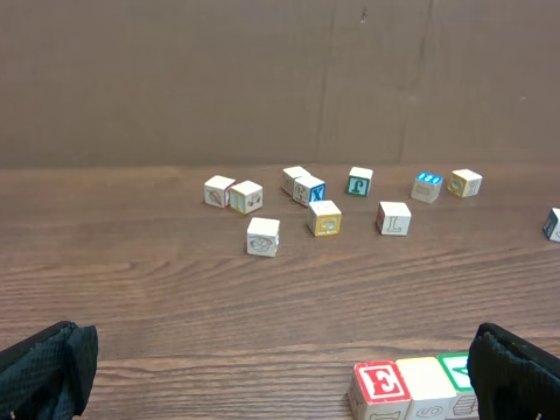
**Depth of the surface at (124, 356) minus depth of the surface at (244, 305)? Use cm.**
-5.6 cm

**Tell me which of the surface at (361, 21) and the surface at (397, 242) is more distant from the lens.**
the surface at (361, 21)

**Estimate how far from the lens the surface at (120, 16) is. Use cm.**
50.4 cm

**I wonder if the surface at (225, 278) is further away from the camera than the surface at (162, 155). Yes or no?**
no

